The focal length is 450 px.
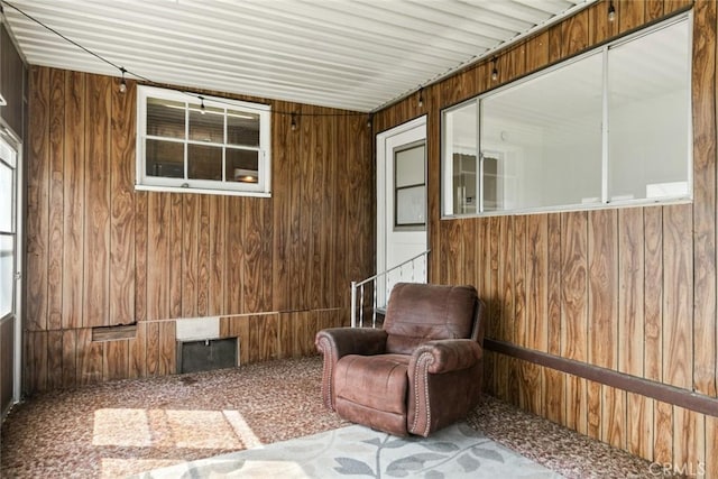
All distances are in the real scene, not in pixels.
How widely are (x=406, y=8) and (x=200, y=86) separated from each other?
2.40m

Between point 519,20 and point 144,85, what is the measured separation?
3.37 meters

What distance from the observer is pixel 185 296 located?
14.7 feet

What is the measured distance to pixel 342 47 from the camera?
361 centimetres

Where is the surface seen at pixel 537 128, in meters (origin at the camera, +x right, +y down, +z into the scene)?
(1.52, -0.94, 3.86)

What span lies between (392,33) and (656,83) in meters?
1.82

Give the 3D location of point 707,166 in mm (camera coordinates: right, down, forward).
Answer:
(1808, -378, 2355)

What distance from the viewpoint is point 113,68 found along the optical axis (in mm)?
4051

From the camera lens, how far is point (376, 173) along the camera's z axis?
5367 mm

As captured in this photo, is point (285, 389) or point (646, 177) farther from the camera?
point (285, 389)

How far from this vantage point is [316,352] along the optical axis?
16.7ft

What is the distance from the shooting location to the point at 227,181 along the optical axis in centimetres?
472

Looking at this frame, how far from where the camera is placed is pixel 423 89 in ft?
14.8

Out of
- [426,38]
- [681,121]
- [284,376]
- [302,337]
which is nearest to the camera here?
[681,121]

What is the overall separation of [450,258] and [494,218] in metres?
0.64

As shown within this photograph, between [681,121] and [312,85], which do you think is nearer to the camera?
[681,121]

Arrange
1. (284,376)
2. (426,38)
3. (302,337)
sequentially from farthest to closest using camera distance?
(302,337), (284,376), (426,38)

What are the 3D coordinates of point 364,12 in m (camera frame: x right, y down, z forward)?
(0.03, -1.53, 3.06)

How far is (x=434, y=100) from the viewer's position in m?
4.35

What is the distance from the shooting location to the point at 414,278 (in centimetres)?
472

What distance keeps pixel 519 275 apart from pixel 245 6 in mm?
2723

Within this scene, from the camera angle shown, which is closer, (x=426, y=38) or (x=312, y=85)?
(x=426, y=38)

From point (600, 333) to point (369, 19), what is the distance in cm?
260
